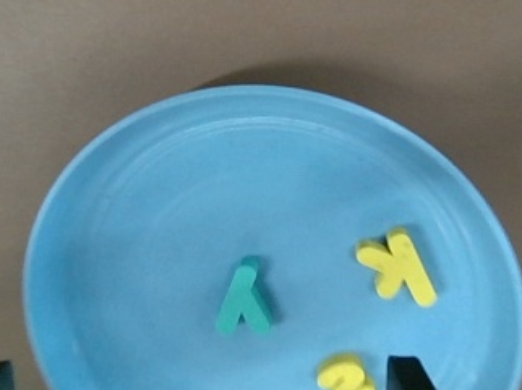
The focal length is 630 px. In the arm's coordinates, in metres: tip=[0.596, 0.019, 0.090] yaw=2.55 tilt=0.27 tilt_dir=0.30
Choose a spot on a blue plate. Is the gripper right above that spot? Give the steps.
Blue plate: pixel (218, 175)
Where the gripper would land: (258, 217)
Gap right in the image ≈ -0.017 m
Gap up in the image ≈ 0.018 m
Image right, in the arm's axes = (cos(yaw), sin(yaw)) = (cos(2.55), sin(2.55)) = (-0.830, 0.558)
Image up, in the arm's axes = (-sin(yaw), cos(yaw)) = (-0.558, -0.830)
Move = gap right · image right + gap up · image up = -0.017 · (-0.830, 0.558) + 0.018 · (-0.558, -0.830) = (0.004, -0.024) m
Goal = tip + move = (0.596, 0.019) + (0.004, -0.024) = (0.600, -0.005) m
Length of the move = √(0.004² + (-0.024)²) = 0.024 m
Lined up (within 0.02 m)? 0.024 ≥ 0.02, so no
